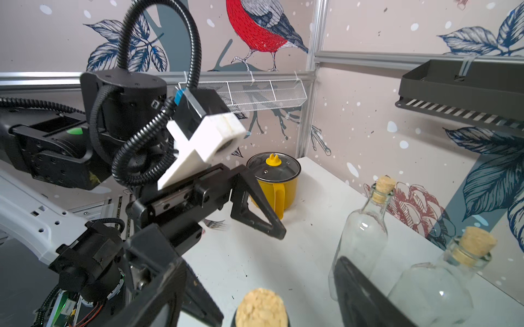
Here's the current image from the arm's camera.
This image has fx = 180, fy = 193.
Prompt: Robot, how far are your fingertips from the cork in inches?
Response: 0.7 inches

